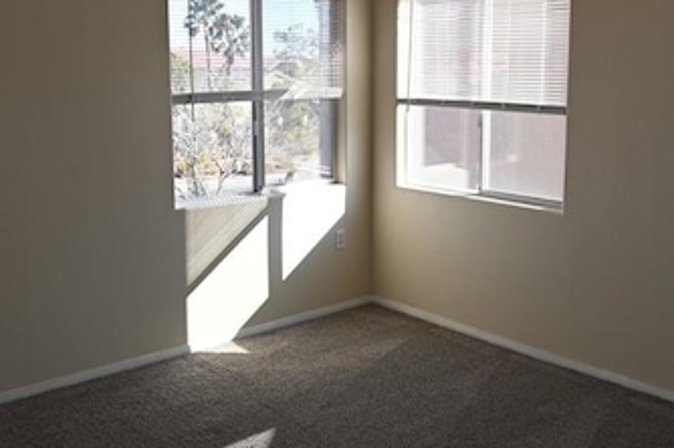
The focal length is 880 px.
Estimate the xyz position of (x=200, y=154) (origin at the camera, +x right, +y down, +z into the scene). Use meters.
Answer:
(-0.67, -0.34, 4.31)

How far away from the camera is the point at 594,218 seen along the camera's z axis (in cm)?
389

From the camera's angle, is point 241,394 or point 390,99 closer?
point 241,394

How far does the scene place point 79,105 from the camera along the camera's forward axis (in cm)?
377

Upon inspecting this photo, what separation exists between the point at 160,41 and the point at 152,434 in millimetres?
1736

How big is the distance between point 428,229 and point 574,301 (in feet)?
3.15

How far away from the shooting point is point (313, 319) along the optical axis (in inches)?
190

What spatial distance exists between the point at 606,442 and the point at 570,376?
69 cm

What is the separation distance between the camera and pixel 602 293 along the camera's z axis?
3.92 meters

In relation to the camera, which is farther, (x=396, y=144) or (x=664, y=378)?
(x=396, y=144)

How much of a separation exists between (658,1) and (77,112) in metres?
2.48

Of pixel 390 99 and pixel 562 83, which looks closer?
pixel 562 83

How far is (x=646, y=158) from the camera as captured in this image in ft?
12.0

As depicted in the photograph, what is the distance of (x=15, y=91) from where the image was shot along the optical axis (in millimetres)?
3571

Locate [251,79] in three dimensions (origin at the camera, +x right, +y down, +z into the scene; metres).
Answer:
(-0.43, -0.73, 4.39)

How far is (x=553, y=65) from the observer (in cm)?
397

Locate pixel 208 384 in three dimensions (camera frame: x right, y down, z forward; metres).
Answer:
(-0.57, 0.71, 3.94)

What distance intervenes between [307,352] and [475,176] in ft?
4.03

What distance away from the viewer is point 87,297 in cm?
396

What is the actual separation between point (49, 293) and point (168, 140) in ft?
2.84

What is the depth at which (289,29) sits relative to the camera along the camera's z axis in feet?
14.8
